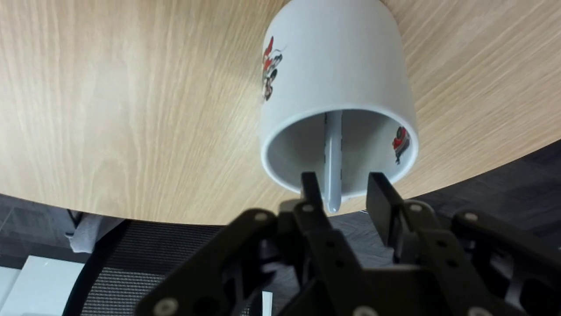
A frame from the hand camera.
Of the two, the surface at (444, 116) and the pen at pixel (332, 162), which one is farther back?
The farther one is the surface at (444, 116).
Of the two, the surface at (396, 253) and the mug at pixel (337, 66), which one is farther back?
The farther one is the mug at pixel (337, 66).
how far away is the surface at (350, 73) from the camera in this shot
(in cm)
16.1 cm from the camera.
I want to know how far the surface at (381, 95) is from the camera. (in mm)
It's 158 mm away.
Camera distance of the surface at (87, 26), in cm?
22.5 cm or so.
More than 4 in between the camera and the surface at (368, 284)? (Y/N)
N.
